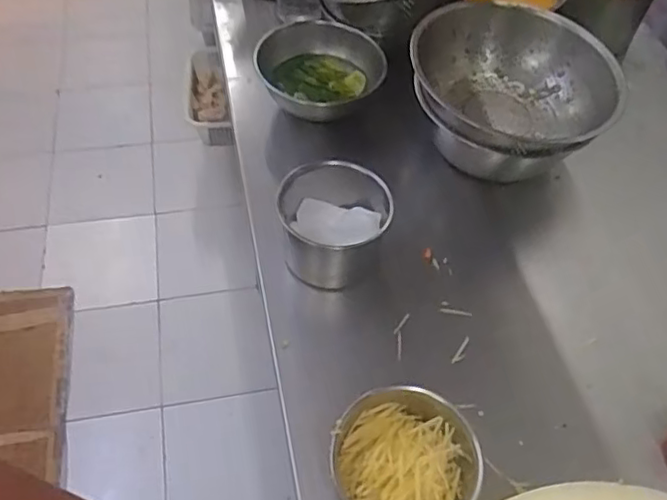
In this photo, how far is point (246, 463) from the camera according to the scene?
4.495ft

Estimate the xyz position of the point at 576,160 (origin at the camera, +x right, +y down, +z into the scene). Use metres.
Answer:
(0.322, -0.119, 0.822)

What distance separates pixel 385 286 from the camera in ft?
2.222

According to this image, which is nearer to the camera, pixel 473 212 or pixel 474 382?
pixel 474 382

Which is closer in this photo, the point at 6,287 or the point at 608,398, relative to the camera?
the point at 608,398

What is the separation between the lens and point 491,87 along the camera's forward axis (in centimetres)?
82.4

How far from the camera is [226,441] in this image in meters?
1.396

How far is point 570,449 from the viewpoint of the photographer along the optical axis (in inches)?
23.07

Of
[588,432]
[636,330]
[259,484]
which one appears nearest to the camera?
[588,432]

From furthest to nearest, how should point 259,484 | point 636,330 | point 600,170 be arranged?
1. point 259,484
2. point 600,170
3. point 636,330

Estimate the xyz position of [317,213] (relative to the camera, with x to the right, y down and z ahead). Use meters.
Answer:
(-0.018, -0.042, 0.715)

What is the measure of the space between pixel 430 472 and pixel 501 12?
0.594 metres

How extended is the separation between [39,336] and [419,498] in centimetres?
127.0

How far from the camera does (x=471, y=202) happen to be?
2.787 feet

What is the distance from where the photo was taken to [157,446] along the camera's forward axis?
1.397 meters

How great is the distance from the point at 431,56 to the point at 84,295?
3.777 ft

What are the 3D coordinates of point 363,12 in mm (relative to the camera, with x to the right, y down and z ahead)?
(40, -313, 818)

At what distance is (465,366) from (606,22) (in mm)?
610

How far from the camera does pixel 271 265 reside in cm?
69.5

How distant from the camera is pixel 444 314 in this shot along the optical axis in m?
0.667

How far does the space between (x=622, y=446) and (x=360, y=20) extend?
60.0 cm

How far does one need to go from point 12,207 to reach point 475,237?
1378 millimetres
